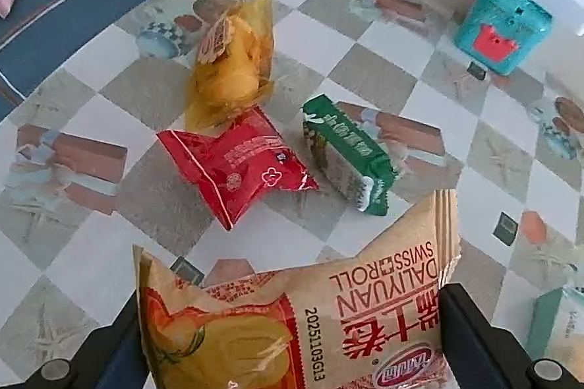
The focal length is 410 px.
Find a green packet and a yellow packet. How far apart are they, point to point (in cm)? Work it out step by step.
Green packet: at (352, 160), depth ~ 23.7 cm
Yellow packet: at (234, 53), depth ~ 25.4 cm
Difference in the image plane ~ 10.2 cm
Depth difference = 25.4 - 23.7 = 1.7 cm
Total distance = sqrt(difference in the image plane**2 + depth difference**2) = sqrt(10.2**2 + 1.7**2) = 10.3 cm
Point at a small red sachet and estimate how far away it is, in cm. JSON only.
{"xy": [250, 160], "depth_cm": 21.7}
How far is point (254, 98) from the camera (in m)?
0.265
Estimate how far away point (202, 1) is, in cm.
34.1
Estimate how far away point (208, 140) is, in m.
0.221
